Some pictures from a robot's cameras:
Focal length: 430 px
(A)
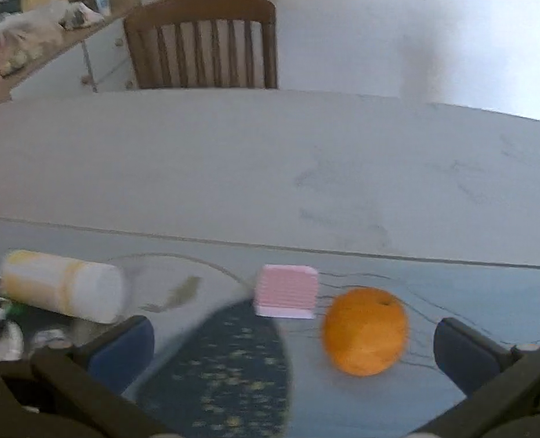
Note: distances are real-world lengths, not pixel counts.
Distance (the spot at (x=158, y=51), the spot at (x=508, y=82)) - 1.03m
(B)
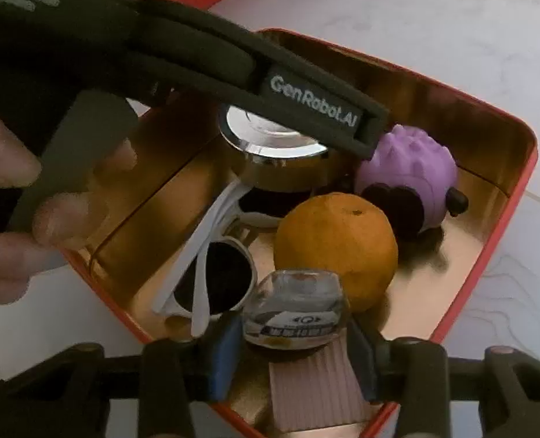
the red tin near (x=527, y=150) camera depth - 0.18m
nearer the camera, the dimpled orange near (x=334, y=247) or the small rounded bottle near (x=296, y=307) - The small rounded bottle
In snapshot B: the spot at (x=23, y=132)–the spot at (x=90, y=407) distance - 0.08m
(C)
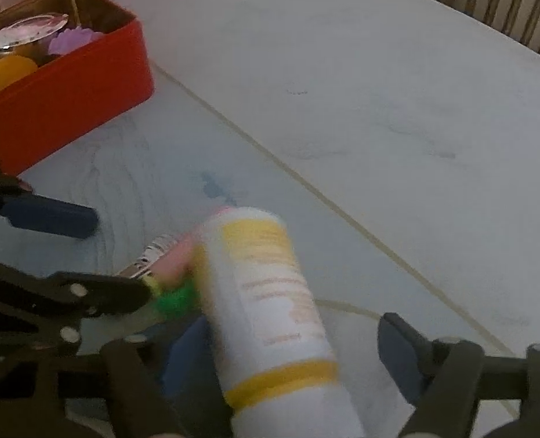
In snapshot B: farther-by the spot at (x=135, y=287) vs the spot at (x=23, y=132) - 0.12m
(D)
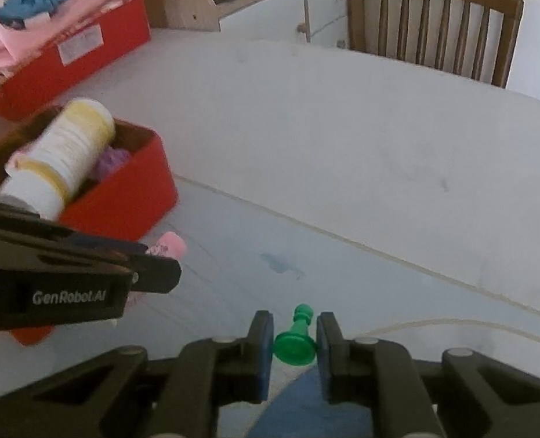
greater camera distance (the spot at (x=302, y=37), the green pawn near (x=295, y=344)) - The spot at (x=302, y=37)
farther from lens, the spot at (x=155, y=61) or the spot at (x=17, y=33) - The spot at (x=155, y=61)
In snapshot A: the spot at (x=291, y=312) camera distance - 0.30m
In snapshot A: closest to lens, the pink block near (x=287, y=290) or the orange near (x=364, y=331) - The orange
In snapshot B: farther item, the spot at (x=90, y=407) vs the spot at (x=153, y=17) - The spot at (x=153, y=17)
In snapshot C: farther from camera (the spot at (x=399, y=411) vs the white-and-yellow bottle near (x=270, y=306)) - The spot at (x=399, y=411)
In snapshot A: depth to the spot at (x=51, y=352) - 0.08m
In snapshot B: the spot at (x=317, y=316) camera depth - 0.13m
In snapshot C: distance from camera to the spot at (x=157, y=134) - 0.29m
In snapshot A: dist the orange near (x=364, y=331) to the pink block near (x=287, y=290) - 0.09m
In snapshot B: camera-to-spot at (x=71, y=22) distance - 0.08m
